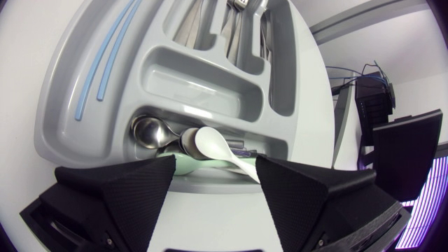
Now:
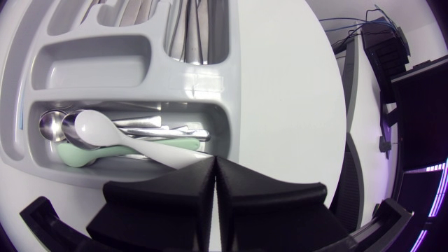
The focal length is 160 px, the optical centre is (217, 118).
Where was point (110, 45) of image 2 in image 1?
[228, 80]
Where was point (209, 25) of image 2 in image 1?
[273, 78]
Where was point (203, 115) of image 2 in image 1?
[267, 144]
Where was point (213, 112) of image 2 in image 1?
[277, 145]
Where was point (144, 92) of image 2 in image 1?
[256, 128]
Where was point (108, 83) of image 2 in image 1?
[212, 108]
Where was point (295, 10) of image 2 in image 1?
[316, 67]
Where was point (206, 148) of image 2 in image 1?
hidden
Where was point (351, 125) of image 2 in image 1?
[335, 160]
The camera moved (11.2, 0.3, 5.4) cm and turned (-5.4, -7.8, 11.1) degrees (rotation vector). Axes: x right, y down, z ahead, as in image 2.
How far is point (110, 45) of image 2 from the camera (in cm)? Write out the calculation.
Same point in image 1: (228, 80)
Lens distortion: too large to triangulate
Depth by eye ~ 10.0 cm
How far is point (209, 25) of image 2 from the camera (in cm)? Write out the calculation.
Same point in image 1: (273, 78)
Lens distortion: too large to triangulate
Depth by eye ~ 16.1 cm
